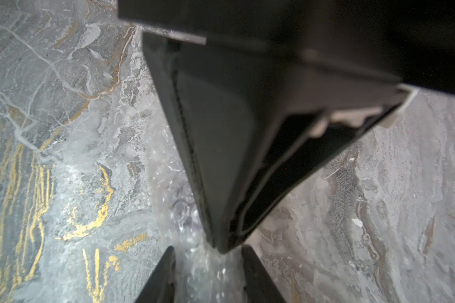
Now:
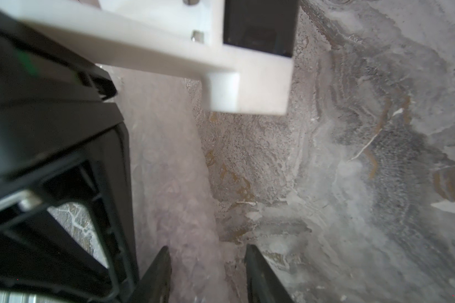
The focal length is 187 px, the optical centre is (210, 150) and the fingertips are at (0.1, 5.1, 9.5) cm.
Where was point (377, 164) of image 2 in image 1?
[335, 187]
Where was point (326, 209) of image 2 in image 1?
[304, 206]
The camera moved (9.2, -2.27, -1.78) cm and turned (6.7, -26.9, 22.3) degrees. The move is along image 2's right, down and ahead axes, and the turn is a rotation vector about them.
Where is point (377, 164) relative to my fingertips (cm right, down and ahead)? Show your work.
In image 1: (335, 187)
Lens distortion: small
With the camera's turn undone = (335, 187) rotated by (-6.7, 26.9, -22.3) degrees = (564, 131)
Disparity in x = 564 − 377 = 187 px
Pixels from centre = 564 − 210 = 354 px
Depth = (focal length × move right − pixels from centre × move ahead) ÷ disparity = (187 × 9.2 − 354 × (-1.78)) ÷ 187 = (1720.4 − (-630.12)) ÷ 187 = 2350.52 ÷ 187 = 12.6 cm
Right of the camera = (x − centre x) × depth ÷ focal length = (377 − 210) × 12.6 ÷ 187 = 11.3 cm
Down from the camera = (y − centre y) × depth ÷ focal length = (164 − 150) × 12.6 ÷ 187 = 0.9 cm
Offset = (right, down, depth) − fingertips = (11.3, 0.9, 12.6) − (0.1, 5.1, 9.5) = (11.2, -4.2, 3.1) cm
If I closed now, would that point be between the fingertips? no
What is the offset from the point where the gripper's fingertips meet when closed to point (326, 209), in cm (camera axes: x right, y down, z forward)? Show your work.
In image 1: (304, 206)
Lens distortion: small
With the camera's turn undone = (304, 206) rotated by (-6.7, 26.9, -22.3) degrees = (505, 180)
Disparity in x = 505 − 326 = 179 px
Pixels from centre = 505 − 210 = 295 px
Depth = (focal length × move right − pixels from centre × move ahead) ÷ disparity = (187 × 9.2 − 295 × (-1.78)) ÷ 179 = (1720.4 − (-525.1)) ÷ 179 = 2245.5 ÷ 179 = 12.5 cm
Right of the camera ≈ 7.8 cm
Down from the camera ≈ 3.7 cm
Offset = (right, down, depth) − fingertips = (7.8, 3.7, 12.5) − (0.1, 5.1, 9.5) = (7.7, -1.4, 3.0) cm
If I closed now, would that point be between the fingertips? no
